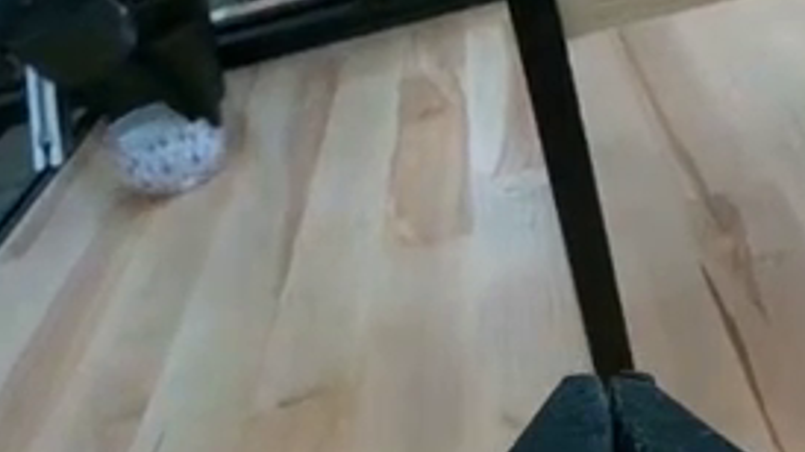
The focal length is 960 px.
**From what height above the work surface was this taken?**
roughly 211 mm

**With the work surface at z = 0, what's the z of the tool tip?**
roughly 136 mm

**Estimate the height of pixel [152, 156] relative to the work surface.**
roughly 22 mm

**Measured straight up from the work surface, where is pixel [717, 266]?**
roughly 0 mm

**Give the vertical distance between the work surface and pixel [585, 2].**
roughly 144 mm

